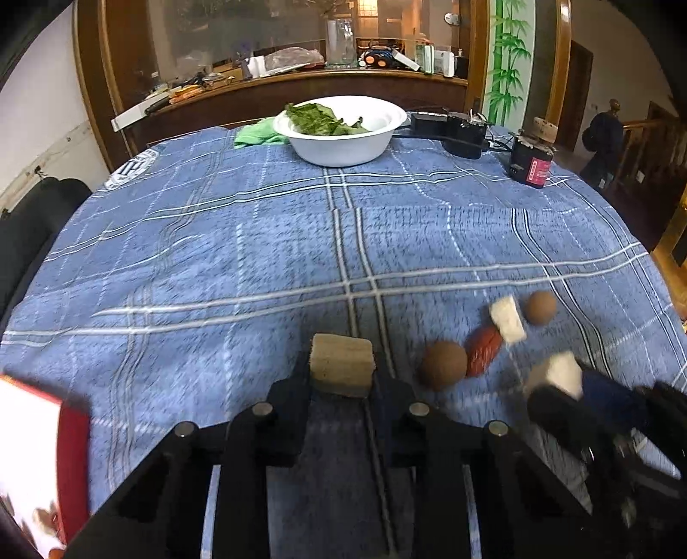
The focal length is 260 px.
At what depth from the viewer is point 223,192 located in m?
0.247

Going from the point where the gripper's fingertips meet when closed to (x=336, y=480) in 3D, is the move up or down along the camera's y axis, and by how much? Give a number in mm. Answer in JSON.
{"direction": "down", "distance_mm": 47}

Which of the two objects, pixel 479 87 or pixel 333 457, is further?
pixel 479 87

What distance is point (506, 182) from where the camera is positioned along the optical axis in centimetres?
24.5

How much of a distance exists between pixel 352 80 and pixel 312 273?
57.5cm

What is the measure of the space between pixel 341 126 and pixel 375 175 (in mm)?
80

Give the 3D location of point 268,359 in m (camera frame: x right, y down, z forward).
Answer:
(-0.038, 0.036, 0.131)

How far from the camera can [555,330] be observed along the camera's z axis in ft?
0.426

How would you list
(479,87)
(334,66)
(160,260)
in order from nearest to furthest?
(160,260)
(479,87)
(334,66)

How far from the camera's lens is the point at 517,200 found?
0.219 meters

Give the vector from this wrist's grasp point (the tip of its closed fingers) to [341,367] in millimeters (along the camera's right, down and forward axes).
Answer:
(0, -3, -24)

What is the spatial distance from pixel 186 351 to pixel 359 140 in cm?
22.8

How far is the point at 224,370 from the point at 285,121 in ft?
0.888

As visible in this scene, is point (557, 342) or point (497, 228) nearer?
point (557, 342)

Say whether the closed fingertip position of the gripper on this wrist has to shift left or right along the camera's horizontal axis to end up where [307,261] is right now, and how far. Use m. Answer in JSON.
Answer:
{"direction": "left", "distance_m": 0.022}

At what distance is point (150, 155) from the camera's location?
14.72 inches

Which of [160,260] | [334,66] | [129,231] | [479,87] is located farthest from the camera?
[334,66]

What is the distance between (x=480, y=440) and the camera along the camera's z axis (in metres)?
0.065

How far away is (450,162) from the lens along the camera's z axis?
27.3 cm

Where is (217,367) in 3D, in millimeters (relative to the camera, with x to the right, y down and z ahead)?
(-66, 41, 127)

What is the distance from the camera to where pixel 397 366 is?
0.127 meters

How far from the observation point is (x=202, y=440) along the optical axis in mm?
66

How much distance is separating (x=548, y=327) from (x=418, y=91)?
61.5 cm

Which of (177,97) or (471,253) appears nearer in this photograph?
(471,253)

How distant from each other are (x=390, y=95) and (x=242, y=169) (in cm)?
45.7

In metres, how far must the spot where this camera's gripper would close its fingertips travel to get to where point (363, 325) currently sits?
0.023

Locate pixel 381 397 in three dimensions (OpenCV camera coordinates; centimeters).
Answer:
(1.4, 3.7, 8.8)
